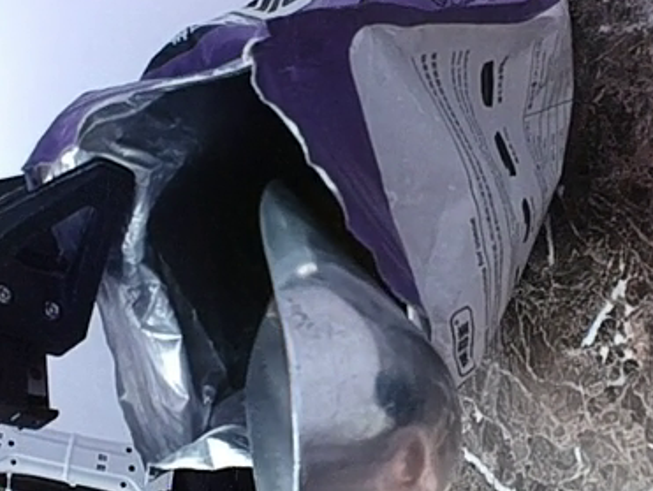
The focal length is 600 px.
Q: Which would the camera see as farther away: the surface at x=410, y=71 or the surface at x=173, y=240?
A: the surface at x=173, y=240
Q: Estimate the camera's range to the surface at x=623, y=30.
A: 0.279 m
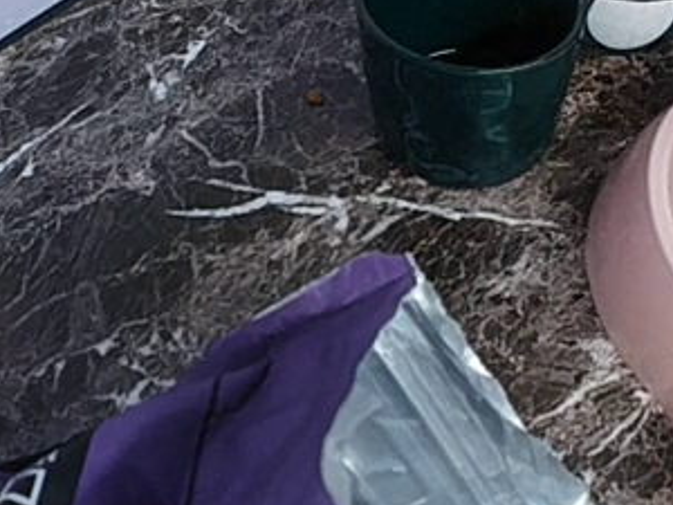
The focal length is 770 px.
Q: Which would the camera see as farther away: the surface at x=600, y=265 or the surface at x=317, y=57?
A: the surface at x=317, y=57
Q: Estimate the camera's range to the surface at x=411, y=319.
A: 0.145 m
